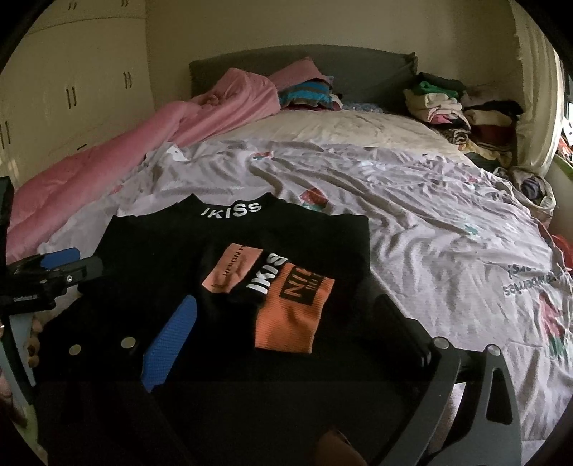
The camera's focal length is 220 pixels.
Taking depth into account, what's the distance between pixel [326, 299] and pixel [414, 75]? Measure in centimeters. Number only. 211.9
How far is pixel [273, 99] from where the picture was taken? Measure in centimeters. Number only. 122.3
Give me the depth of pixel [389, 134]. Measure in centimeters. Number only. 82.2
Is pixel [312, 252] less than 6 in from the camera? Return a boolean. False
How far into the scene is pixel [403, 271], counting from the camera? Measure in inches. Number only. 8.9
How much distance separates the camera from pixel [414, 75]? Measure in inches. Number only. 50.3
